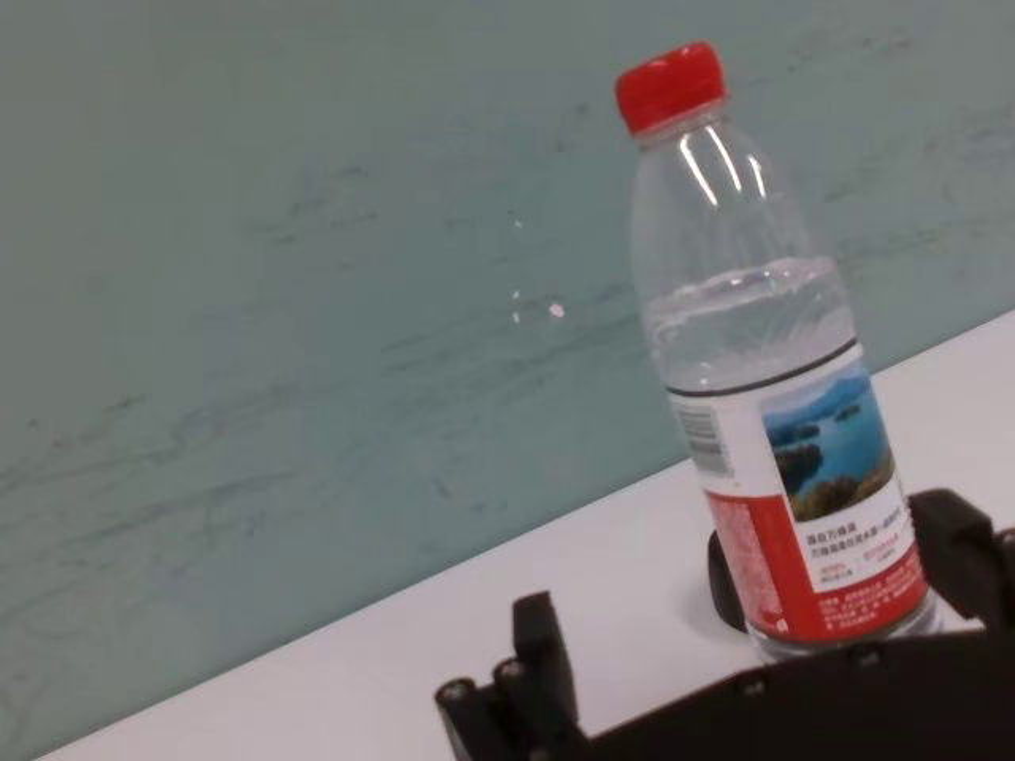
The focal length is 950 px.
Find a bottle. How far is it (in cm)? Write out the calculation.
Pixel: (746, 308)
Opposite edges: (664, 380), (852, 325)
Size in pixels = √((852 − 664)² + (380 − 325)²) = 196 px
Physical size ≈ 6.0 cm
Distance from the camera = focal length × physical size / size in pixels = 950 × 6.0 / 196 = 29.1 cm
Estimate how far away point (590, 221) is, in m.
0.591
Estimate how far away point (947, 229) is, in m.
0.673
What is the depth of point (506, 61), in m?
0.562
